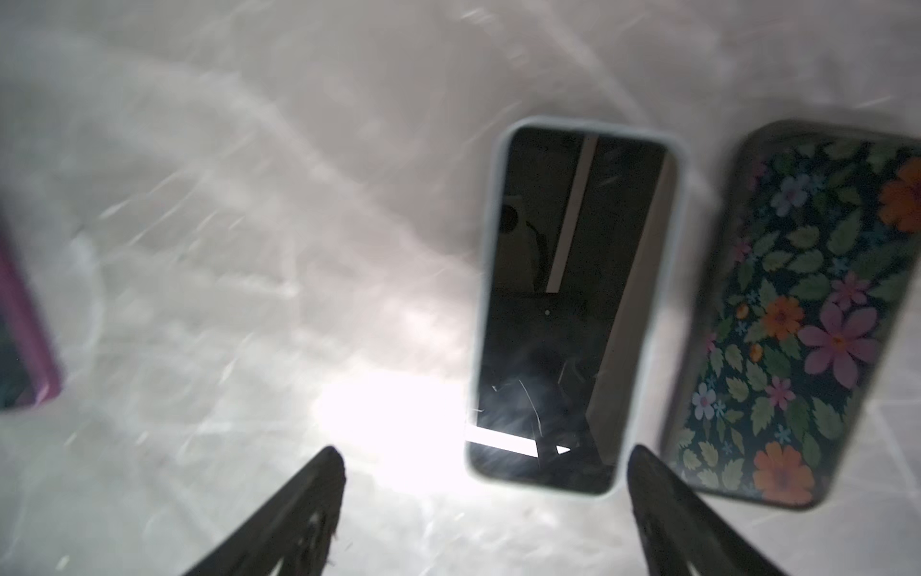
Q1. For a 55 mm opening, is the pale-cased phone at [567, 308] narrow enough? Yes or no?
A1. No

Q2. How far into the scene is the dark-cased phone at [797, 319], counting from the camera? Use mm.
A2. 131 mm

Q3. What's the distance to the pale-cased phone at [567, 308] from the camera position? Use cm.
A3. 14.5 cm

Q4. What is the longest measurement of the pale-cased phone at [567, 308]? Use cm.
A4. 15.7 cm

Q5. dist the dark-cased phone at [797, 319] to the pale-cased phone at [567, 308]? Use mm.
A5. 90 mm

